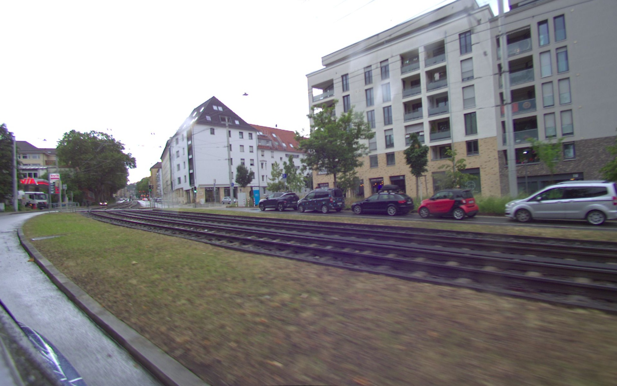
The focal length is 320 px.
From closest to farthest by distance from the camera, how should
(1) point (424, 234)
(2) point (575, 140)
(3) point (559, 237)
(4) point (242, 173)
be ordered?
(3) point (559, 237) < (1) point (424, 234) < (2) point (575, 140) < (4) point (242, 173)

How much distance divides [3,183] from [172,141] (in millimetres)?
38060

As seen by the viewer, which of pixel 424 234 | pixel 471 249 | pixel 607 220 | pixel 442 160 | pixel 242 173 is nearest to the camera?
pixel 471 249

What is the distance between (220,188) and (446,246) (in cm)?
6559

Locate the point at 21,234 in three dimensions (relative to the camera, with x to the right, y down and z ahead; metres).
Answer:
(-11.15, 1.62, 12.67)

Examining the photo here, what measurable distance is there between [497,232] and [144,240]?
10438mm

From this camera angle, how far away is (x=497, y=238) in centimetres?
933

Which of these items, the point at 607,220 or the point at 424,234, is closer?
the point at 424,234

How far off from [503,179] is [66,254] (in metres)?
36.3

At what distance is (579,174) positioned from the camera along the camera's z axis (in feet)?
95.6

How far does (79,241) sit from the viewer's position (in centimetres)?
953

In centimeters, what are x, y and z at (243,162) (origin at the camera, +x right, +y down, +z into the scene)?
(-1402, -658, 7449)

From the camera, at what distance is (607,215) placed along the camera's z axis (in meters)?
12.7

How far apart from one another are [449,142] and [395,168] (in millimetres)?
6932

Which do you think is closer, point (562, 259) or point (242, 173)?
point (562, 259)

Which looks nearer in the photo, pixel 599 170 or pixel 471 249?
pixel 471 249

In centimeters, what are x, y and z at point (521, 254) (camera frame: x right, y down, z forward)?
(481, 134, 710)

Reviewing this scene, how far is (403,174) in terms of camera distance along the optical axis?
3954cm

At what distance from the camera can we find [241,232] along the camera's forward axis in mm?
11519

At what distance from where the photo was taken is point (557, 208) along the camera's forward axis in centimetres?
1366

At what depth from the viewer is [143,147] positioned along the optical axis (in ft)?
84.0

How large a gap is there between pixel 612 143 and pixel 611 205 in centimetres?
2129

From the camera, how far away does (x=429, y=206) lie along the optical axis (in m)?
17.5
